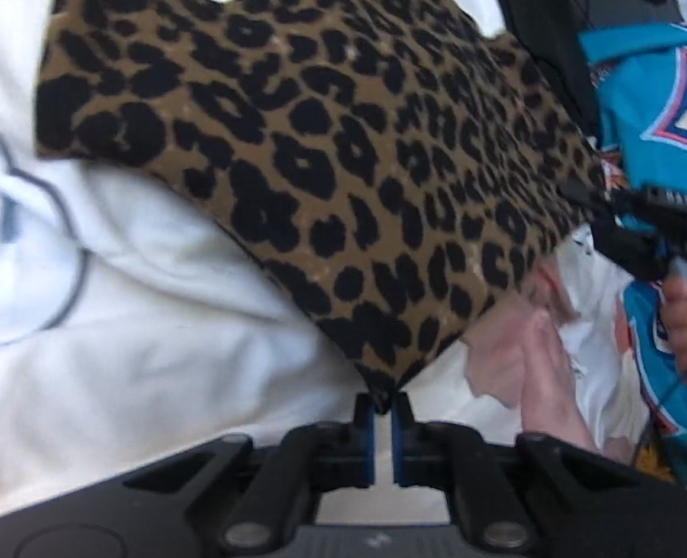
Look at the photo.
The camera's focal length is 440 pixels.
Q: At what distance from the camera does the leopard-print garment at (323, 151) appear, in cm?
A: 17.5 cm
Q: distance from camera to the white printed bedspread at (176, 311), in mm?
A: 137 mm
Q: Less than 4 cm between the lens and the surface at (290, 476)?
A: no
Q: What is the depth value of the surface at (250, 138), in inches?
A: 6.2 in
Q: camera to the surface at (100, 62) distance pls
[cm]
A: 12.7 cm
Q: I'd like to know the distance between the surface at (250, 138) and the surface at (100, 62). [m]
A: 0.068 m
